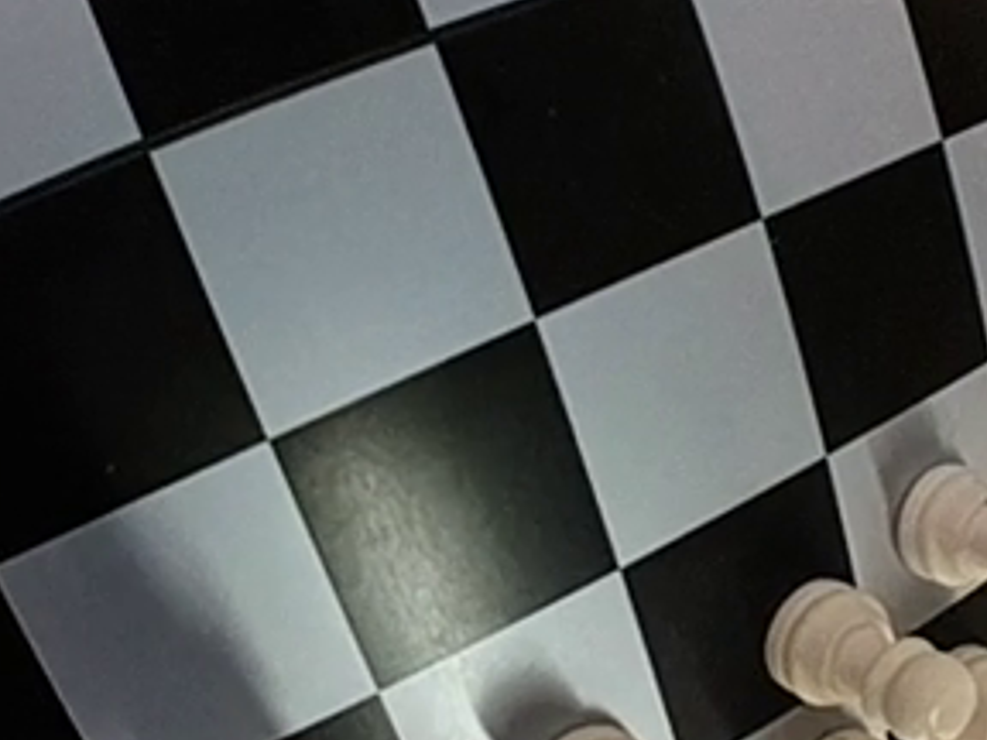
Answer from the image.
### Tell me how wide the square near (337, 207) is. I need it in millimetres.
30 millimetres

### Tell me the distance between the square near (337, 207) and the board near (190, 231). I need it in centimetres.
1.5 centimetres

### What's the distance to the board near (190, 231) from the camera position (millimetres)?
113 millimetres

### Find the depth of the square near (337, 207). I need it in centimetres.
11.7 centimetres

